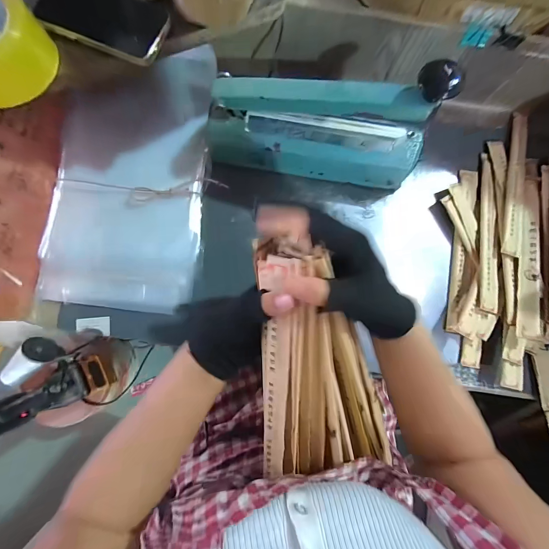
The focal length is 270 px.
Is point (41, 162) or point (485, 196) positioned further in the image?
point (485, 196)

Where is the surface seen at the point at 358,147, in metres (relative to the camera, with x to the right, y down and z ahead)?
(0.118, -0.179, 0.386)

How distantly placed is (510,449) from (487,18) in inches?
40.88

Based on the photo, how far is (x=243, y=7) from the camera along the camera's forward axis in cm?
33.0

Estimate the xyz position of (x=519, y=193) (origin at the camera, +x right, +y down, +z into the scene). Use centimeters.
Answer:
(38.7, -12.8, 43.2)

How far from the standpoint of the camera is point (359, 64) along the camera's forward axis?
0.434m

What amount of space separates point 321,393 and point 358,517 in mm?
94

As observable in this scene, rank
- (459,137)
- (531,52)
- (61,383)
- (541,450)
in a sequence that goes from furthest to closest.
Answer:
1. (541,450)
2. (61,383)
3. (459,137)
4. (531,52)

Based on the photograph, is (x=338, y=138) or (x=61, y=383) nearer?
(x=338, y=138)

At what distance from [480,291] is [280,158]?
354 millimetres

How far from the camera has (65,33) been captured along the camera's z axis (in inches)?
12.14

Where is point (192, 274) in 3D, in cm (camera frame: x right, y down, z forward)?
(-12.7, 0.0, 42.3)

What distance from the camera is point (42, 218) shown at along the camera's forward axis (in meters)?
0.408

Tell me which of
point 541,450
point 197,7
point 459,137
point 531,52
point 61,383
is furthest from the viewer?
point 541,450

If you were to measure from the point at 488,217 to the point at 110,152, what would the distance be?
0.603 meters

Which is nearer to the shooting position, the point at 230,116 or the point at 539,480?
the point at 230,116

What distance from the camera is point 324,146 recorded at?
391mm

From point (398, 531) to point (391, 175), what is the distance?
1.378ft

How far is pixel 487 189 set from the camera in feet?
1.443

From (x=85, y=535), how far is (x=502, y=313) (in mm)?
544

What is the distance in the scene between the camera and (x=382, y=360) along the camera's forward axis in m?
0.307

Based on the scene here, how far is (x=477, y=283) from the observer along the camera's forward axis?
40.6cm

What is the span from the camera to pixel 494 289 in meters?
0.402
